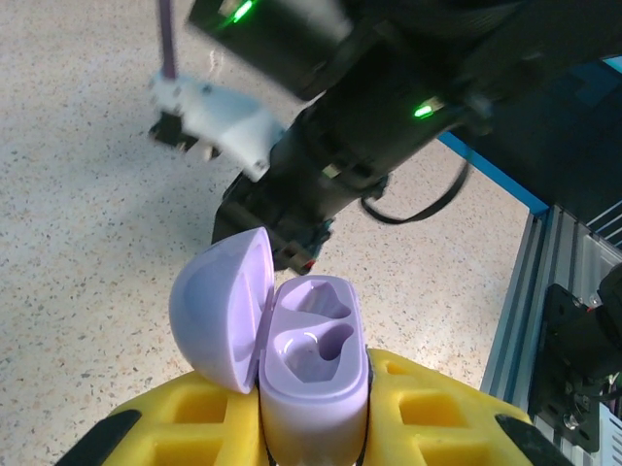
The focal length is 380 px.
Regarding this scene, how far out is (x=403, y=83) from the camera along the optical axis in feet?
0.518

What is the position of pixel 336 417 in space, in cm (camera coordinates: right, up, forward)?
(0.4, -3.1, 6.2)

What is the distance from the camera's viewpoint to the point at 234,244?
8.1cm

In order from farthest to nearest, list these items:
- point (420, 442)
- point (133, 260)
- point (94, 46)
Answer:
point (94, 46) > point (133, 260) > point (420, 442)

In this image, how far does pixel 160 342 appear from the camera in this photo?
0.895 ft

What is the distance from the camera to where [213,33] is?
14.5 centimetres

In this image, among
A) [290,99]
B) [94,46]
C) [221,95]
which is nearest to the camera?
[221,95]

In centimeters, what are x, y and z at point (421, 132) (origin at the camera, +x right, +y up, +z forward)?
(5.0, 4.6, 17.3)

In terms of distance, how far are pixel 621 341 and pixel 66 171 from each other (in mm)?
539

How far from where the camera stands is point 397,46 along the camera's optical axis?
0.149 m

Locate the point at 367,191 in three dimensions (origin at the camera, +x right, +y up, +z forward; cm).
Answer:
(3.2, 2.3, 21.0)

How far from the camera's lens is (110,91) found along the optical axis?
0.406 metres

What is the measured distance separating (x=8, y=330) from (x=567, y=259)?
65.2cm

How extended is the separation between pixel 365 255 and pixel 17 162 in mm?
329

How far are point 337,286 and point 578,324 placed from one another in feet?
1.374

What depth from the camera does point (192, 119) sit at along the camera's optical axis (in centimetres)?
21.0

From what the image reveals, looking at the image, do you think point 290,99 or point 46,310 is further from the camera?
point 290,99

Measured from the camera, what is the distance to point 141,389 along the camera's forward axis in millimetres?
250

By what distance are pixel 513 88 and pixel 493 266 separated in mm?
379

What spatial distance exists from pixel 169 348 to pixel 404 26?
0.818 ft

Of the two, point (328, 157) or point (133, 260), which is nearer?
point (328, 157)

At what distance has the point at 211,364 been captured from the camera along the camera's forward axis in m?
0.062

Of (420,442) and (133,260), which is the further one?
(133,260)
